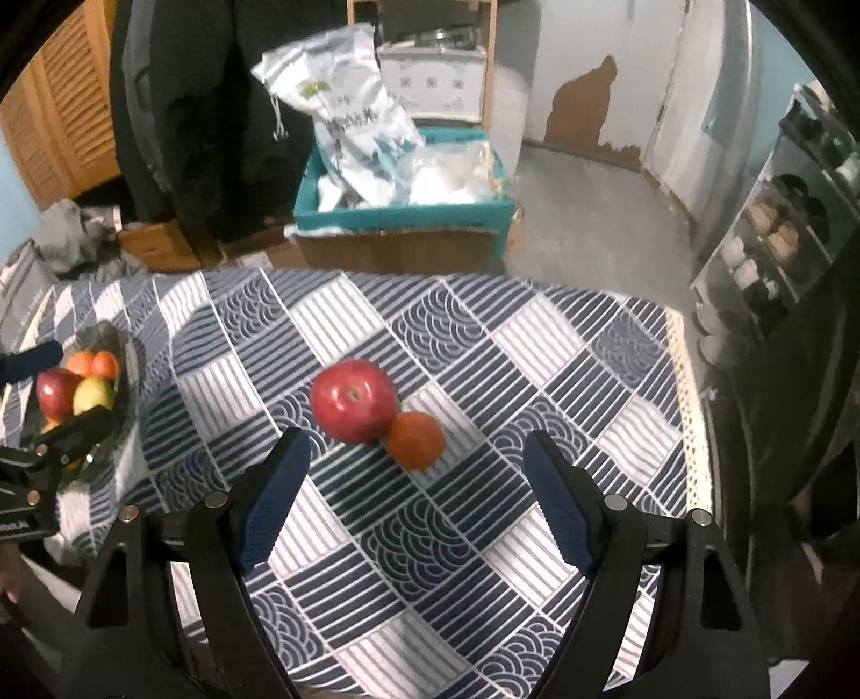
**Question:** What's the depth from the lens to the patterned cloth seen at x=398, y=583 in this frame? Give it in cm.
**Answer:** It's 21 centimetres away.

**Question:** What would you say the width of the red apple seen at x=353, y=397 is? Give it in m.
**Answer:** I'd put it at 0.07 metres.

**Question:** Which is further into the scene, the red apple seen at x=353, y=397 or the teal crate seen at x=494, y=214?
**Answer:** Looks like the teal crate.

